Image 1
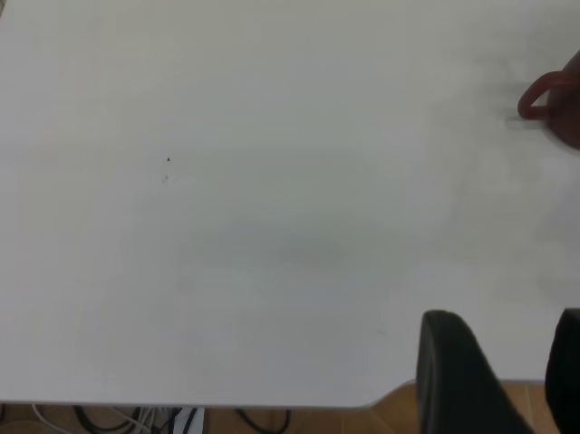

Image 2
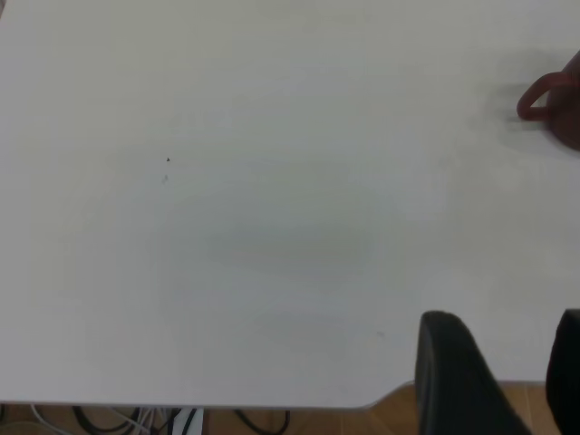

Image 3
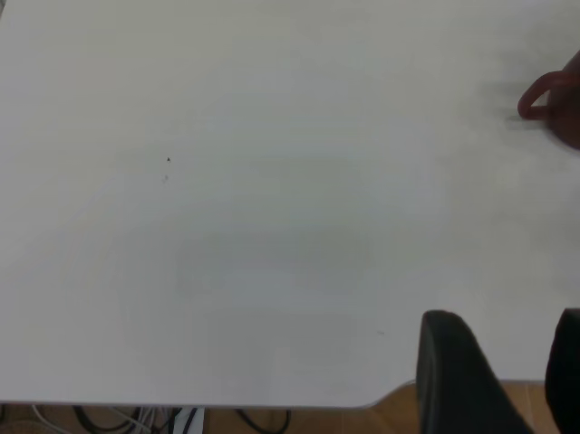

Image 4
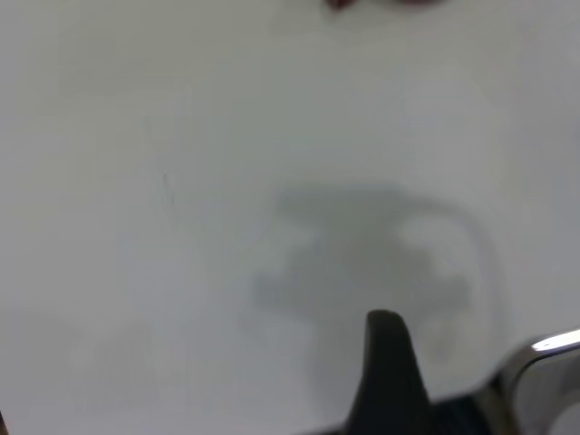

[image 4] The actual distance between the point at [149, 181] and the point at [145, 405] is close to 19.6cm.
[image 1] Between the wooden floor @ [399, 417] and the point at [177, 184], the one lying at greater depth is the wooden floor @ [399, 417].
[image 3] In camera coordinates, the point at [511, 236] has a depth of 51.4cm.
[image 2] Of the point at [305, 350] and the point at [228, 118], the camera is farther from the point at [228, 118].
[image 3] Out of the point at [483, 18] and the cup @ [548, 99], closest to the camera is the cup @ [548, 99].
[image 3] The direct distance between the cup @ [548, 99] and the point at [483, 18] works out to 14.9cm.
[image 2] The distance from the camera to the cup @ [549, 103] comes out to 54.5cm.
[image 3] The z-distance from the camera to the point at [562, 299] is 48.5cm.
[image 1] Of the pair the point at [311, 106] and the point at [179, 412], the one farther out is the point at [179, 412].
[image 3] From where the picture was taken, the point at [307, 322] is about 48.5cm away.
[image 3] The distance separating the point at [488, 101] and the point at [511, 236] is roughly 15.7cm.
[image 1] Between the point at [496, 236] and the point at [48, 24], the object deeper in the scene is the point at [48, 24].
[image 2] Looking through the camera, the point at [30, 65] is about 63.1cm away.
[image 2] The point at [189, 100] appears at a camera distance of 60.1cm.
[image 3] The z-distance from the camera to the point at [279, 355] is 47.2cm.
